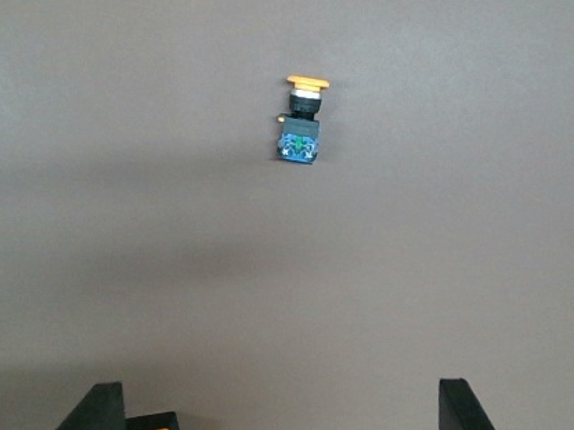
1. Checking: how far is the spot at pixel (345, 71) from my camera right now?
49.7cm.
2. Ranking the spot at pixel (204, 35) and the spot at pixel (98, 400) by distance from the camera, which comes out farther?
The spot at pixel (204, 35).
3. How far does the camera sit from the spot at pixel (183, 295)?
54.4cm.
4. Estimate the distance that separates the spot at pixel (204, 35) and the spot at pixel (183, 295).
25.3cm.
